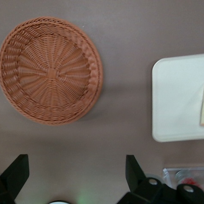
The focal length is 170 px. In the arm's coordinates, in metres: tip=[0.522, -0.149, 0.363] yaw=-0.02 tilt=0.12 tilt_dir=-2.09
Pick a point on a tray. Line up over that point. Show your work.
Tray: pixel (174, 97)
Spot straight below the gripper: (92, 92)
Offset right in the image ≈ 0.252 m
Offset up in the image ≈ -0.024 m
Image right, in the arm's axes = (cos(yaw), sin(yaw)) = (cos(-0.02), sin(-0.02)) = (1.000, -0.020)
Image up, in the arm's axes = (-sin(yaw), cos(yaw)) = (0.020, 1.000)
Move = offset right · image right + offset up · image up = 0.252 · (1.000, -0.020) + (-0.024) · (0.020, 1.000) = (0.252, -0.029) m
New position = tip + move = (0.522, -0.149) + (0.252, -0.029) = (0.774, -0.178) m
Length of the move = √(0.252² + (-0.029)²) = 0.254 m
Lined up already (within 0.02 m)? 0.254 ≥ 0.02, so no
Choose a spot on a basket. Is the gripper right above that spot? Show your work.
Basket: pixel (50, 70)
Spot straight below the gripper: (92, 92)
Offset right in the image ≈ -0.123 m
Offset up in the image ≈ 0.063 m
Image right, in the arm's axes = (cos(yaw), sin(yaw)) = (cos(-0.02), sin(-0.02)) = (1.000, -0.020)
Image up, in the arm's axes = (-sin(yaw), cos(yaw)) = (0.020, 1.000)
Move = offset right · image right + offset up · image up = -0.123 · (1.000, -0.020) + 0.063 · (0.020, 1.000) = (-0.122, 0.065) m
New position = tip + move = (0.522, -0.149) + (-0.122, 0.065) = (0.400, -0.084) m
Length of the move = √((-0.122)² + 0.065²) = 0.138 m
Lined up (within 0.02 m)? 0.138 ≥ 0.02, so no
